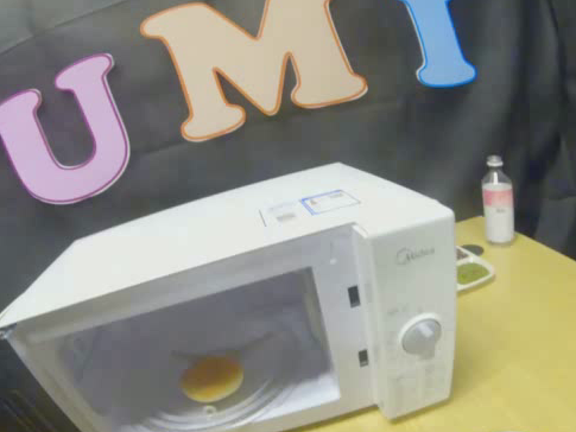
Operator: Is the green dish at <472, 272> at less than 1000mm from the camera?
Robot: Yep.
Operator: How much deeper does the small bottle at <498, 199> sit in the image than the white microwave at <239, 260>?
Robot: ~341mm.
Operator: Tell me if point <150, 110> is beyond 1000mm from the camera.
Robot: Nope.
